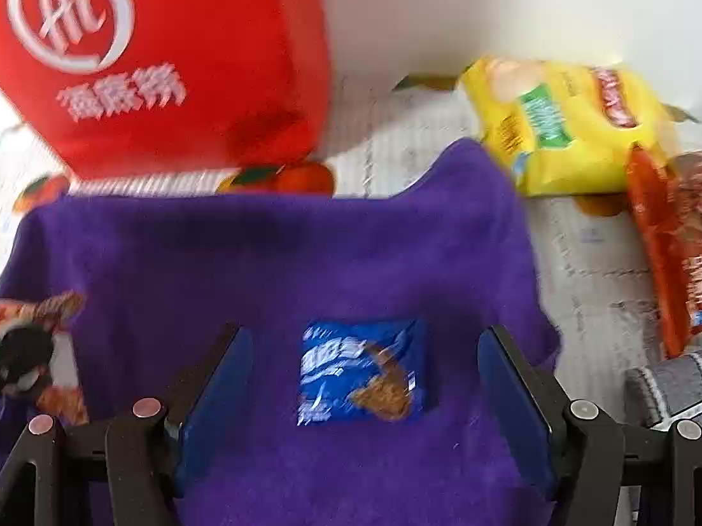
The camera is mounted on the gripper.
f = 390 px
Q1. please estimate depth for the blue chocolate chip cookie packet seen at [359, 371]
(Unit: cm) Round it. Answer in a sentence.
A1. Relative to the camera, the blue chocolate chip cookie packet seen at [359, 371] sits at a depth of 17 cm.

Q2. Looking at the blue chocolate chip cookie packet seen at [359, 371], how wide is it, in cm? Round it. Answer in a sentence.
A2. The physical width of the blue chocolate chip cookie packet seen at [359, 371] comes out to 6 cm.

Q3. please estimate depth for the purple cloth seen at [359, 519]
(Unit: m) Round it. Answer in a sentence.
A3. The z-distance from the camera to the purple cloth seen at [359, 519] is 0.14 m.

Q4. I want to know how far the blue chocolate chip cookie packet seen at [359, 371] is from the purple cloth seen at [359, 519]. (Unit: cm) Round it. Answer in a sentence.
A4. Going straight from the blue chocolate chip cookie packet seen at [359, 371] to the purple cloth seen at [359, 519] covers 7 cm.

